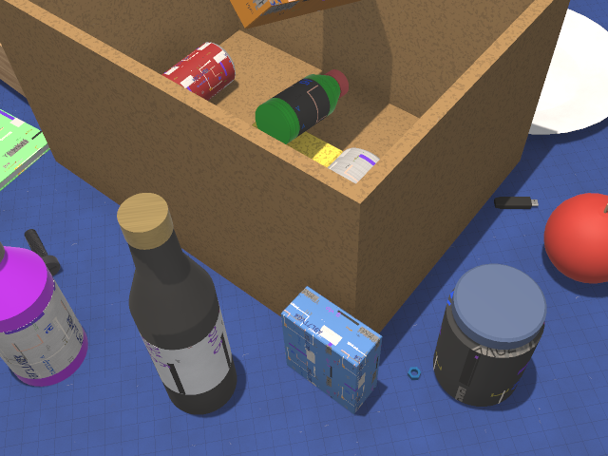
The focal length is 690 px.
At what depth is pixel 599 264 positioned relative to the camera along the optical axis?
0.587 metres

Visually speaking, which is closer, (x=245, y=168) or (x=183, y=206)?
(x=245, y=168)

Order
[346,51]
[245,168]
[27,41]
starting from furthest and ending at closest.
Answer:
1. [346,51]
2. [27,41]
3. [245,168]

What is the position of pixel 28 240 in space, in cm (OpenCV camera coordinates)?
(-26.8, 1.2, 67.0)

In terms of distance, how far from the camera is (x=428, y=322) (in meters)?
0.616

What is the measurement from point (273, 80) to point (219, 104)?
0.073m

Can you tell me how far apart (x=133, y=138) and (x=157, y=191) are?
0.062m

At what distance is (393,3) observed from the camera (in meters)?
0.685

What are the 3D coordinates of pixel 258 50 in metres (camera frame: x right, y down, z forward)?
(-0.056, -0.219, 0.851)

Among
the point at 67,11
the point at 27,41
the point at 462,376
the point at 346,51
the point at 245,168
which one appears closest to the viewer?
the point at 245,168

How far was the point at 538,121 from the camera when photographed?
0.749 metres

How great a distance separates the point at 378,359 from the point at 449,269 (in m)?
0.151

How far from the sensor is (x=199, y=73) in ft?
2.479

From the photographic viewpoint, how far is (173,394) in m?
0.550

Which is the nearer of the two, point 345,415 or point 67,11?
point 345,415

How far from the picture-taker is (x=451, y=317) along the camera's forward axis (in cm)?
51.0

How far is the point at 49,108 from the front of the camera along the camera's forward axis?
2.157ft

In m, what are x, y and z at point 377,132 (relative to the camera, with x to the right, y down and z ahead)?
(0.081, -0.105, 0.759)

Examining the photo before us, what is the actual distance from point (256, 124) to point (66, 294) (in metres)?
0.254

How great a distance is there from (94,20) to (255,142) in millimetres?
329

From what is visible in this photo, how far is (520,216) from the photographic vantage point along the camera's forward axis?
685 millimetres

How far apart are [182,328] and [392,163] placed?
0.578 ft
